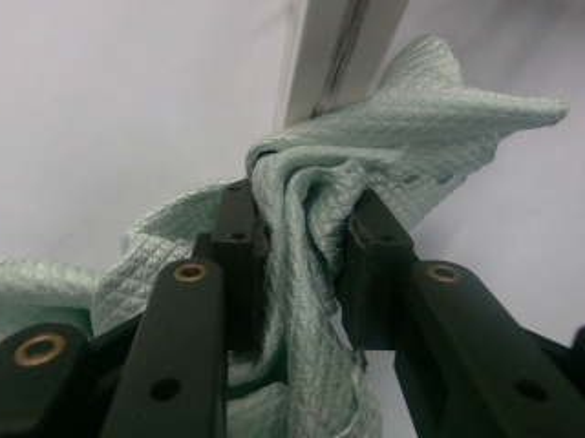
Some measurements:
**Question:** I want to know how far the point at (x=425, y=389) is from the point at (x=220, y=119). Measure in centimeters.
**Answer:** Roughly 15.0 centimeters in a straight line.

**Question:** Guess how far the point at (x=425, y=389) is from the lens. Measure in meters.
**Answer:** I'd estimate 0.070 meters.

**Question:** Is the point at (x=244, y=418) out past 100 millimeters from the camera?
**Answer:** no

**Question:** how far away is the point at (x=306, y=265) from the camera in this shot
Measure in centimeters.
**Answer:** Its depth is about 9.8 centimeters.

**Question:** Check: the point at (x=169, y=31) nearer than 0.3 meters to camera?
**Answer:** yes

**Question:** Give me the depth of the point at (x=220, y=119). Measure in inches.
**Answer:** It's roughly 7.3 inches from the lens.

